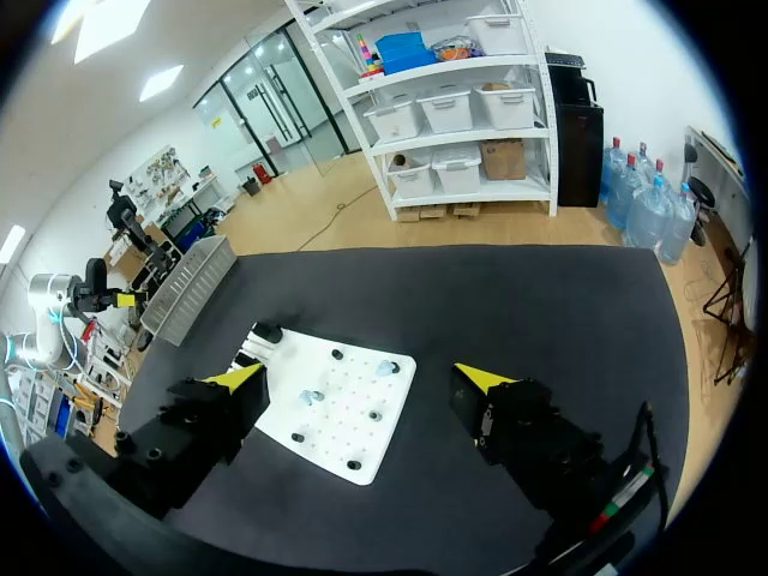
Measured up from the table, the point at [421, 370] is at 0.0 cm.
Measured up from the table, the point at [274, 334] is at 2.7 cm.
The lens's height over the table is 26.8 cm.
